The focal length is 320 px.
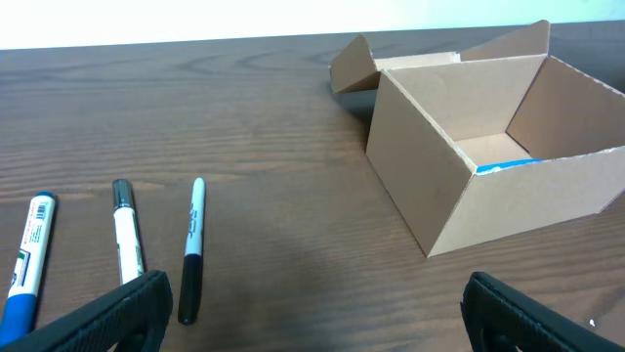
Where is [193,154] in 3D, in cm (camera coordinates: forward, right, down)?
(34.1, -13.0, -2.4)

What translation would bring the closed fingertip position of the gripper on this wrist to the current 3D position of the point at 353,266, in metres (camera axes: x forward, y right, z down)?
(0.158, 0.032, 0.038)

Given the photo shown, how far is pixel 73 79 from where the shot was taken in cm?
43.9

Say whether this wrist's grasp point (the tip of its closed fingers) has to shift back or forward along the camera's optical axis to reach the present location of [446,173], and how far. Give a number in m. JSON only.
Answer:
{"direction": "forward", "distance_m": 0.124}

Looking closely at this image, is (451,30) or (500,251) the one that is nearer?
(500,251)

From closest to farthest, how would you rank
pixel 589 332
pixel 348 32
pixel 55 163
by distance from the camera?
pixel 589 332 → pixel 55 163 → pixel 348 32

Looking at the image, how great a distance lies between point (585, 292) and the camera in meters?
0.245

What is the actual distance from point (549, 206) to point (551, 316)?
0.810 ft

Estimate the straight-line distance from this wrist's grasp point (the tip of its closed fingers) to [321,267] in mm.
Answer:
161

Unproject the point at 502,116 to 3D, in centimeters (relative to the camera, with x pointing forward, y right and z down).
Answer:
(37.4, 22.3, -7.1)

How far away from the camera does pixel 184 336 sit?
0.690 ft

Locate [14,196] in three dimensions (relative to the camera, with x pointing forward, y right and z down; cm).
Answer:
(28.8, -27.5, 1.8)

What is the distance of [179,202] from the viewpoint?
291 millimetres

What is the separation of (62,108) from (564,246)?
0.565 m

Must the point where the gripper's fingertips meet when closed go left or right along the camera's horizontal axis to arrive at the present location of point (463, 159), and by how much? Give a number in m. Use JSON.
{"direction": "right", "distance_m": 0.096}

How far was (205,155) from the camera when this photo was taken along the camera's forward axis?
33.9 cm

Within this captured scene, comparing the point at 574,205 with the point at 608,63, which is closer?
the point at 574,205

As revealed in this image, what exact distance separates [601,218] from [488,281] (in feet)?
1.015

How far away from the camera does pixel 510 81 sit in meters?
0.339

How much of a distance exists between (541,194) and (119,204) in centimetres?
34.5

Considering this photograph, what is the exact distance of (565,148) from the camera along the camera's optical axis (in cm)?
31.8

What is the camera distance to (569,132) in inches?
12.24

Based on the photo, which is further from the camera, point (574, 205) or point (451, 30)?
point (451, 30)

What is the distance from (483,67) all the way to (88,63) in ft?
1.775

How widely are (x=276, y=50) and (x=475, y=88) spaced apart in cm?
33.0

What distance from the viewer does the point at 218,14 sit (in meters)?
0.537

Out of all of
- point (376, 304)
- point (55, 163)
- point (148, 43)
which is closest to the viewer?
point (376, 304)
